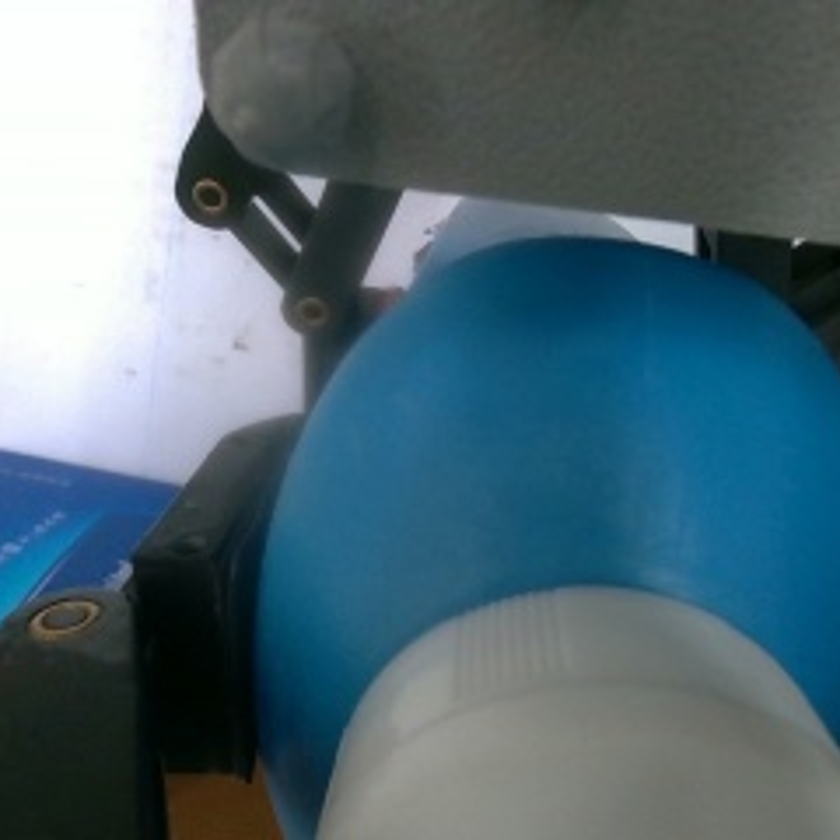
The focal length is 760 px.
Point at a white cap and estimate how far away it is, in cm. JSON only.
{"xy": [579, 715], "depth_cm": 4.9}
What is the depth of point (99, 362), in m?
0.378
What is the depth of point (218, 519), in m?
0.081
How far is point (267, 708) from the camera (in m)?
0.076
